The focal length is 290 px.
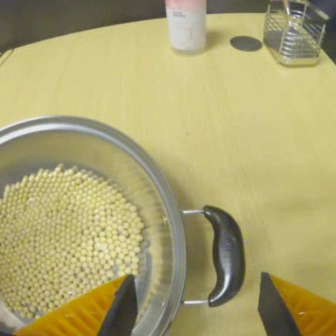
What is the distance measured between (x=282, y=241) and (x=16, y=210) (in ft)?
0.930

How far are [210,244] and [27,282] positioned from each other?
192 millimetres

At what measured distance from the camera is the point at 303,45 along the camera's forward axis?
350 millimetres

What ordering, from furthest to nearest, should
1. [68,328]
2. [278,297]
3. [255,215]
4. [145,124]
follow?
[145,124] → [255,215] → [278,297] → [68,328]

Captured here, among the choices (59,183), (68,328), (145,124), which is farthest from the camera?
(145,124)

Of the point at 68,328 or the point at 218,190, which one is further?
the point at 218,190

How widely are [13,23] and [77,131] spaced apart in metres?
0.455

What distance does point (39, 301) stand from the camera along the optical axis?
0.746ft

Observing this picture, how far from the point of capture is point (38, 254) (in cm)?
25.7

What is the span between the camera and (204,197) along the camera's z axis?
27.8 cm

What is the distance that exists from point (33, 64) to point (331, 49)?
693 mm

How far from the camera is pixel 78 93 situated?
1.289 ft

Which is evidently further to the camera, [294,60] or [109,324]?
[294,60]

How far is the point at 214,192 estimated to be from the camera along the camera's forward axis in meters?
0.280

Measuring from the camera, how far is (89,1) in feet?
1.488

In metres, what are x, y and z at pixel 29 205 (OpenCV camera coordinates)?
(-0.155, 0.048, 0.286)

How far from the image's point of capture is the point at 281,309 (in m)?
0.104

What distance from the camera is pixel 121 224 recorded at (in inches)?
10.61

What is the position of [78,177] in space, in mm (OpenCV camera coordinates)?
(-98, 11, 295)

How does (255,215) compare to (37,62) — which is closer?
(255,215)

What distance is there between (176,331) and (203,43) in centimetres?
44.1

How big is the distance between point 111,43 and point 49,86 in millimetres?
154

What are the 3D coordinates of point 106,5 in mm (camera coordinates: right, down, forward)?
(-133, -368, 469)
